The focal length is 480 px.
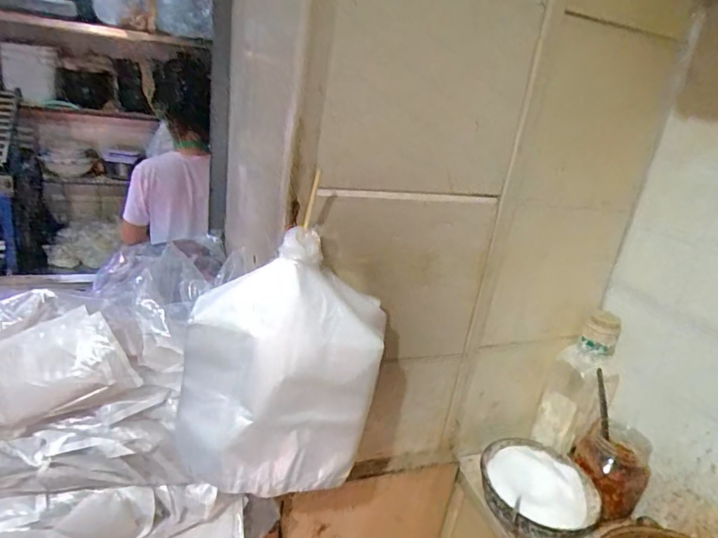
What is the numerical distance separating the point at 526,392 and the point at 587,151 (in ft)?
1.153

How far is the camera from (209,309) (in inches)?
18.64

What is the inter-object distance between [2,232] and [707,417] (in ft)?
8.212

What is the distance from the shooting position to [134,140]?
2446mm

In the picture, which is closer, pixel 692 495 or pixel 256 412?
pixel 256 412

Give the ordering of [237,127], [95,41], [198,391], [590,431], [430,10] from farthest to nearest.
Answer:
[95,41]
[237,127]
[590,431]
[198,391]
[430,10]

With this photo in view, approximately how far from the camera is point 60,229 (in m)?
2.176

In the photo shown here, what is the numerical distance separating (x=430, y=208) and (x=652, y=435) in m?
0.423

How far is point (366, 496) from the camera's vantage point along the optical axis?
629mm

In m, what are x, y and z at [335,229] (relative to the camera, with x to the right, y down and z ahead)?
(-0.026, -0.043, 0.513)

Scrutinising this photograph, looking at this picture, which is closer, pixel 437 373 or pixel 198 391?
pixel 198 391

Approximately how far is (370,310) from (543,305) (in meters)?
0.270

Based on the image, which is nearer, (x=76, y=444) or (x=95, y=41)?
(x=76, y=444)

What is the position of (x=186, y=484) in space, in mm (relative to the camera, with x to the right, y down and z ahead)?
(-197, 245, 541)

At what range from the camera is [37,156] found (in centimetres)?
220.5

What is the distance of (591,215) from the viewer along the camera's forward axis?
624 millimetres

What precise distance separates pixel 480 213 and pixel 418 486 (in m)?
0.381

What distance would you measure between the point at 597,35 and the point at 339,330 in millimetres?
451

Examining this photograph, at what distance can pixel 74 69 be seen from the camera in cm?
225.8

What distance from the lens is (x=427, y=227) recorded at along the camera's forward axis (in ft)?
1.795

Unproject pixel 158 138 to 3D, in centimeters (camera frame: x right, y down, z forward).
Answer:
(-102.5, -66.9, 243.3)

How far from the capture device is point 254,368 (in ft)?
1.501

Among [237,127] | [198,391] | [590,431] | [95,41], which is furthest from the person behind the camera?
[95,41]
